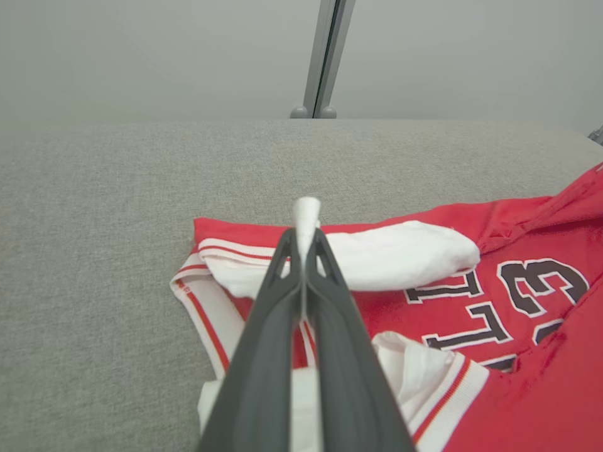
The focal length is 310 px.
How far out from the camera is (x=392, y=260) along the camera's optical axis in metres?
0.153

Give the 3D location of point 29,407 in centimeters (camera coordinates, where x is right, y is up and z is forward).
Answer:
(-12.7, -8.5, 14.3)

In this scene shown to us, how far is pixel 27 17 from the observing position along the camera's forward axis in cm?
43.8

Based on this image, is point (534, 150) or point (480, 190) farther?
point (534, 150)

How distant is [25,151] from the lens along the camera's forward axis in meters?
0.274

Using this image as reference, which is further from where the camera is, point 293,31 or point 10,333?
point 293,31

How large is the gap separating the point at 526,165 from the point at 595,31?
2.307 ft

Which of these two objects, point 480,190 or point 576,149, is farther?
point 576,149

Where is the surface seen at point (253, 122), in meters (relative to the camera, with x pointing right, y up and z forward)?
(-0.056, 0.123, 0.363)

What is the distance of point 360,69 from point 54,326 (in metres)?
0.667

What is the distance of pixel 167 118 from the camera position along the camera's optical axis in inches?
24.06

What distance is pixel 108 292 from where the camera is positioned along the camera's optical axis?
18.5 centimetres

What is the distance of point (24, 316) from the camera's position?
16.9cm

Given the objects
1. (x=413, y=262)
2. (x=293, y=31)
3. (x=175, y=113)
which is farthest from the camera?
(x=175, y=113)

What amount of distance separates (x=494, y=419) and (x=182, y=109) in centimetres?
65.1

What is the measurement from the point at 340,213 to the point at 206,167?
12.8cm

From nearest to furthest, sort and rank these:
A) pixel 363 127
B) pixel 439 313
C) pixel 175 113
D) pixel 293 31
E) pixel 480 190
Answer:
1. pixel 439 313
2. pixel 480 190
3. pixel 363 127
4. pixel 293 31
5. pixel 175 113

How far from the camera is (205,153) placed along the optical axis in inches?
11.78

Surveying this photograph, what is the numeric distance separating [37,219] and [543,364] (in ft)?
1.128

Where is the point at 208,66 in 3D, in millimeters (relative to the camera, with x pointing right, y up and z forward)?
(-171, 294, 560)

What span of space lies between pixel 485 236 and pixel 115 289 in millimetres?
261

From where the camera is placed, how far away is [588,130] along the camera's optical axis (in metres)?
0.971

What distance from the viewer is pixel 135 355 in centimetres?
16.4
